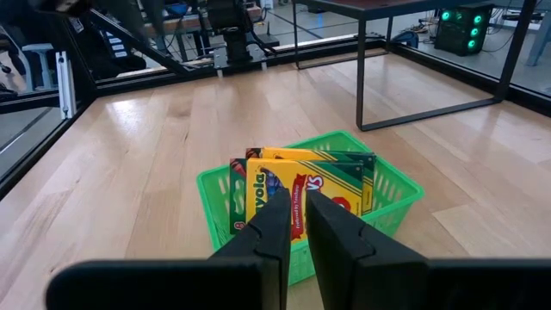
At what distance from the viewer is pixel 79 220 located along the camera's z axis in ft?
0.997

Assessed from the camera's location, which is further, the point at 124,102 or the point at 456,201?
the point at 124,102

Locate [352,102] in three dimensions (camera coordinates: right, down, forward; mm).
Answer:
(132, -88, 472)

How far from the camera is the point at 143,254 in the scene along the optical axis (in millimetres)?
254

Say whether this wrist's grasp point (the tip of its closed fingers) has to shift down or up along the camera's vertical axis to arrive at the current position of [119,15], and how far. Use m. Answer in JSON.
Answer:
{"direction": "up", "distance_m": 0.158}

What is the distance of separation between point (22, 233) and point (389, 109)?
1.616 ft

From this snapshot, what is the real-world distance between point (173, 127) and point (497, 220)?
0.443 m

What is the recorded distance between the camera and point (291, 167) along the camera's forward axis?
0.769 ft

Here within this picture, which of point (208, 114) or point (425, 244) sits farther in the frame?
point (208, 114)

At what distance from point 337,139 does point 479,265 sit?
249mm

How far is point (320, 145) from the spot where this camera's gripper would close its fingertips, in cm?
17.5

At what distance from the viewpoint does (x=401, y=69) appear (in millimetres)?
571

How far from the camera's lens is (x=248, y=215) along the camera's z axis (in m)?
0.241

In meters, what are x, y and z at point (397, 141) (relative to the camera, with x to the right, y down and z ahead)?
(0.158, -0.016, 0.359)

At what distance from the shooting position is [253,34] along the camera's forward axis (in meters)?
0.672

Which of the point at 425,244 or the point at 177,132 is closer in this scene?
the point at 425,244

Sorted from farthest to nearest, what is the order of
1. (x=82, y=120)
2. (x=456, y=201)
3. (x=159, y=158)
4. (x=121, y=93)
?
(x=121, y=93) > (x=82, y=120) > (x=159, y=158) > (x=456, y=201)

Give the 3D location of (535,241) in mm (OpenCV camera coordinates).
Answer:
(207, 69, 220)

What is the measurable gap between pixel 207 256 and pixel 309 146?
13.8 cm

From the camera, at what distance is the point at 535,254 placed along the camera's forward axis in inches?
8.33

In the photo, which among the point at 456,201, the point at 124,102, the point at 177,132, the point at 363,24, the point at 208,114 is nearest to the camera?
the point at 456,201

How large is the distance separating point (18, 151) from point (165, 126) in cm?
24.0

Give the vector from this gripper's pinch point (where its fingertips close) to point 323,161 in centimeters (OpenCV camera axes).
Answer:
(3.0, -1.2, 12.3)

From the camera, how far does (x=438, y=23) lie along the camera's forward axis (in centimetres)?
312.6

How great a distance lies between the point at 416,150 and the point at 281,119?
0.662 feet

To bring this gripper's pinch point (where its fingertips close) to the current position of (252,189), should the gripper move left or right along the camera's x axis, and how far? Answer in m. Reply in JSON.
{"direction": "left", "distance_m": 0.029}

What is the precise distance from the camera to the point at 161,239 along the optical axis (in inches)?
10.50
